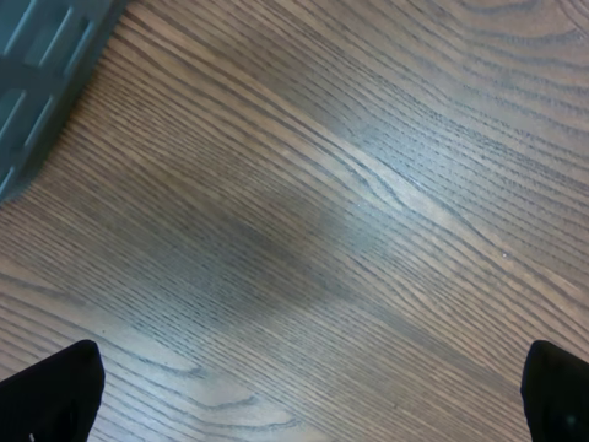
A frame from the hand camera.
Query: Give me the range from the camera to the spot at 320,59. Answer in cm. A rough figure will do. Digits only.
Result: 22
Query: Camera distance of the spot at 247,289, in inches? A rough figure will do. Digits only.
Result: 9
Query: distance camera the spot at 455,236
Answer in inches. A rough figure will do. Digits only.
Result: 9
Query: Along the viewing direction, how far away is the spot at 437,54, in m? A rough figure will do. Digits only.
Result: 0.22
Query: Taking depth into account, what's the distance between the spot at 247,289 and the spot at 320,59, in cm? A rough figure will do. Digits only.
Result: 14
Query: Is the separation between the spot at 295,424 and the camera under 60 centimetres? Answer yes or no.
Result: yes
